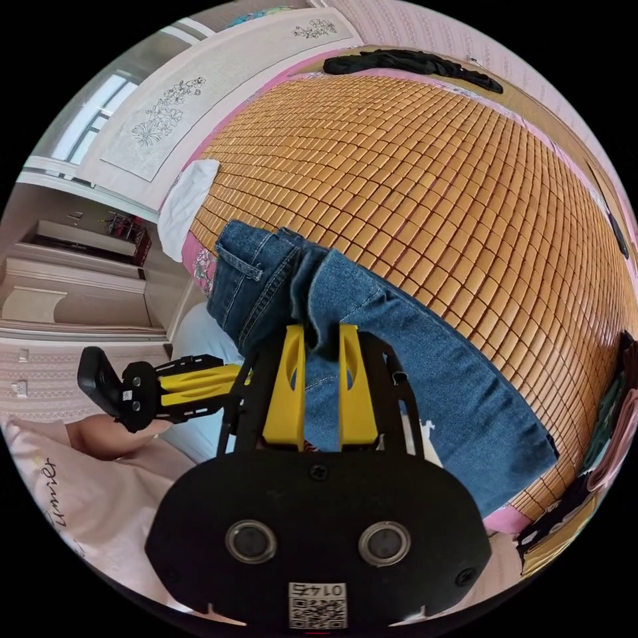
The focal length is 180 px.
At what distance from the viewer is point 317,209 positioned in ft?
1.00

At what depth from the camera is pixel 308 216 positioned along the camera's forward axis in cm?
30.9

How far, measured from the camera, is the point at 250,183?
371mm

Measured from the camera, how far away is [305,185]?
315 millimetres

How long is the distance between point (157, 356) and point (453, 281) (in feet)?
6.40

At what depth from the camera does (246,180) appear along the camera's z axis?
37.7 centimetres

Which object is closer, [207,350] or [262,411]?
[262,411]

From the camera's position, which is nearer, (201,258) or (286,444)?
(286,444)

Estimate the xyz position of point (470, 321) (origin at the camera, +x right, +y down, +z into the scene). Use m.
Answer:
(0.220, -0.003, 0.216)

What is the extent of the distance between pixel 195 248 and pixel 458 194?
640 mm

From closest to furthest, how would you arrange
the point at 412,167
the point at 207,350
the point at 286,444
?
the point at 286,444 → the point at 412,167 → the point at 207,350

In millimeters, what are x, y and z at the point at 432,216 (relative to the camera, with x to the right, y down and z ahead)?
(185, -173, 238)

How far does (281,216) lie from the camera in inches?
12.97

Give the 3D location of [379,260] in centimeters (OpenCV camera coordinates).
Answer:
(9.3, -9.7, 26.6)

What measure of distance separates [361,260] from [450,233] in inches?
6.11

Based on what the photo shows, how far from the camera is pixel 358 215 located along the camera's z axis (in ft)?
0.91

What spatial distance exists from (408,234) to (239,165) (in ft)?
1.72

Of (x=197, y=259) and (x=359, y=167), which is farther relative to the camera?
(x=197, y=259)

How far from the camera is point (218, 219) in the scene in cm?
40.2

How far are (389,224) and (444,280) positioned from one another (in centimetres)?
12.4

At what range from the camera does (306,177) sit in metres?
0.32

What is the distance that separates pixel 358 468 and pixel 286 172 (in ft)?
1.61

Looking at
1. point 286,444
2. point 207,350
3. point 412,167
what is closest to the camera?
point 286,444
